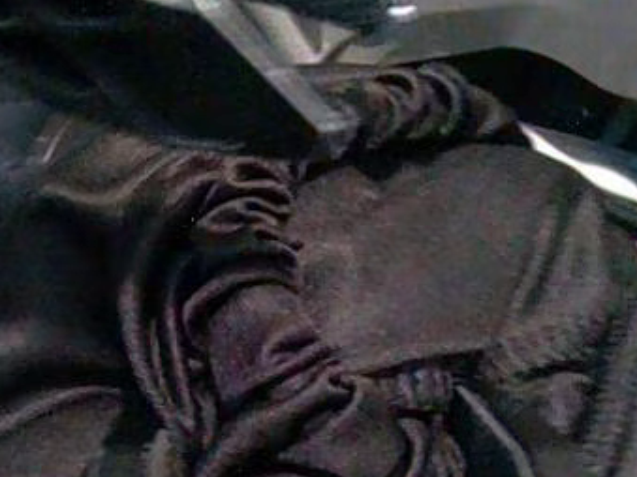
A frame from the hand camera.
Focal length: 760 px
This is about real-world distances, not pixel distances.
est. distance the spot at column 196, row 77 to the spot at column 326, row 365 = 5 centimeters.
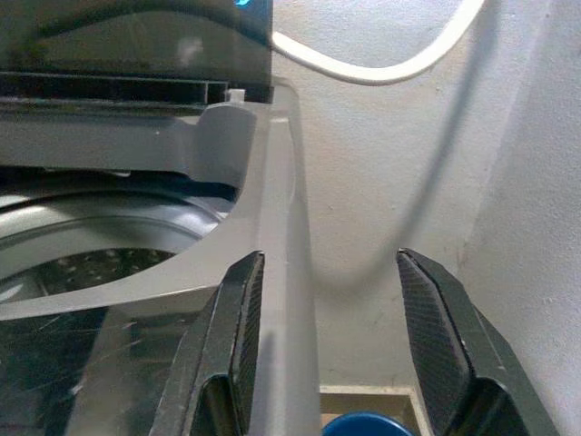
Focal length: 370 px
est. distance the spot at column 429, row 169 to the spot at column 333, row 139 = 17 centimeters.
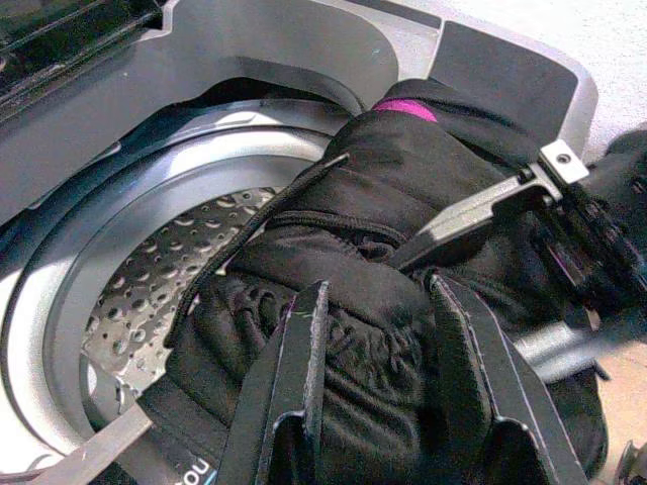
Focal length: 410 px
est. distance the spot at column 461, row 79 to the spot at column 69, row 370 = 43 centimeters.
